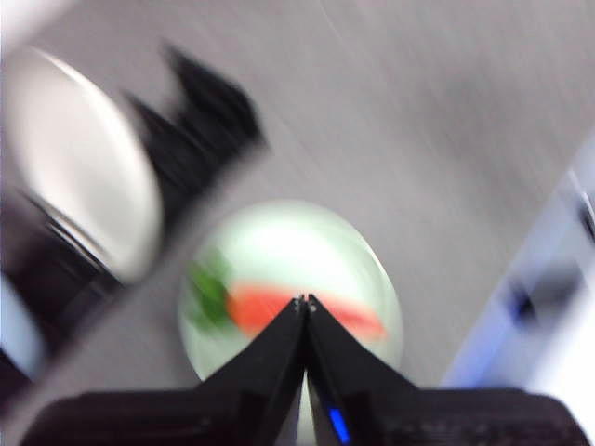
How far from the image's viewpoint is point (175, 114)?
1.726ft

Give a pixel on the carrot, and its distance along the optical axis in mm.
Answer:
(262, 307), 377 mm

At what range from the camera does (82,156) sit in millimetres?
430

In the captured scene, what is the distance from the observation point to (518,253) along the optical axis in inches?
16.63

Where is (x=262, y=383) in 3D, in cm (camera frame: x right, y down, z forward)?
(-0.8, 3.0, 8.0)

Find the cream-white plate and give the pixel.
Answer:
(79, 163)

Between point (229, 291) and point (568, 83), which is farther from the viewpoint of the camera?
point (568, 83)

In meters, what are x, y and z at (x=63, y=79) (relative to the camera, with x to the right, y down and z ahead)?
(-0.211, -0.127, 0.372)

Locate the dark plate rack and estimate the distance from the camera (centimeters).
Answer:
(200, 129), 50.9 centimeters

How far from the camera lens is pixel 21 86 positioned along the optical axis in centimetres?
39.3

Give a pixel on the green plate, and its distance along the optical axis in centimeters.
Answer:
(289, 279), 43.3 centimeters

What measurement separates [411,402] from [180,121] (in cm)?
51.5

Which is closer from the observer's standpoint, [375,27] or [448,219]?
[448,219]

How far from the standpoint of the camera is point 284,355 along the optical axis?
9.2cm

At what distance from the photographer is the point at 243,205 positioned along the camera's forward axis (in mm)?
482

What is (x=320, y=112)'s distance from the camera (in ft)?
1.736

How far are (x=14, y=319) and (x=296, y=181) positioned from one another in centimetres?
29.5

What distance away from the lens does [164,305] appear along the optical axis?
0.437 meters

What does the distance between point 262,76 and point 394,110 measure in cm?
18.3

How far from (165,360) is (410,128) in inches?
14.61

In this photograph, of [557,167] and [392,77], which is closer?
[557,167]
